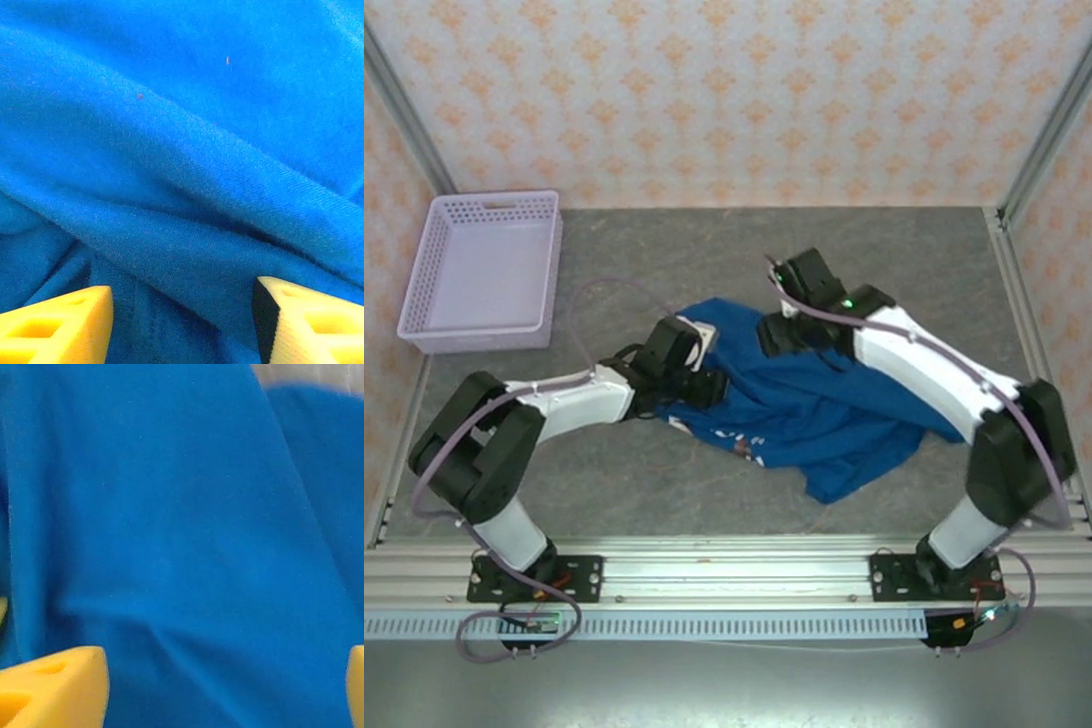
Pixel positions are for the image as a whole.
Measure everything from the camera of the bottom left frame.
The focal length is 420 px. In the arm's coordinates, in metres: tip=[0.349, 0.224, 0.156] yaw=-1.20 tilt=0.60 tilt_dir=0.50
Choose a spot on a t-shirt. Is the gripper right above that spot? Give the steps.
T-shirt: pixel (148, 500)
Spot straight below the gripper: (246, 610)
Gap right in the picture ≈ -0.044 m
Gap up in the picture ≈ 0.052 m
Picture right, in the arm's axes = (cos(yaw), sin(yaw)) = (cos(-1.20), sin(-1.20)) = (0.362, -0.932)
Picture up, in the arm's axes = (-sin(yaw), cos(yaw)) = (0.932, 0.362)
Move = gap right · picture right + gap up · picture up = -0.044 · (0.362, -0.932) + 0.052 · (0.932, 0.362) = (0.033, 0.060) m
New position = tip + move = (0.349, 0.224) + (0.033, 0.060) = (0.382, 0.284) m
Length of the move = √(0.033² + 0.060²) = 0.068 m
Lined up (within 0.02 m)? 0.068 ≥ 0.02, so no
